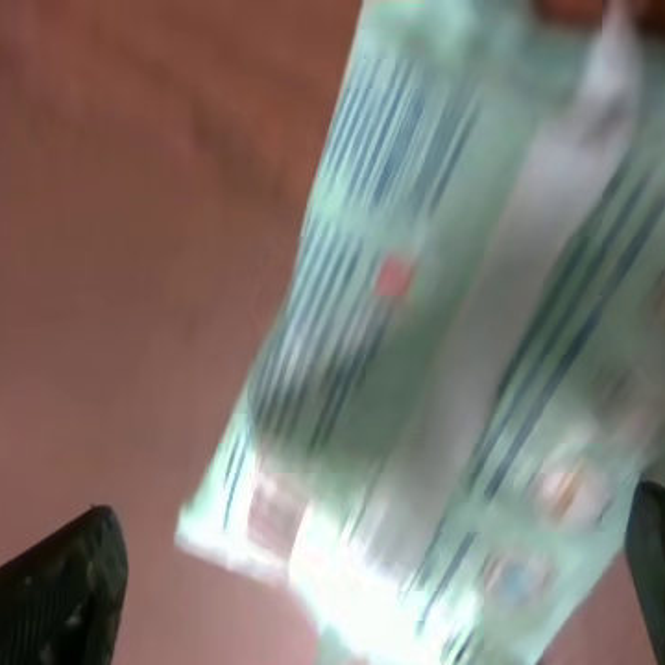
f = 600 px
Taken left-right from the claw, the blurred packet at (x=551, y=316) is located 3 cm right.
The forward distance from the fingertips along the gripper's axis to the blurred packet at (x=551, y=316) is 3 cm.
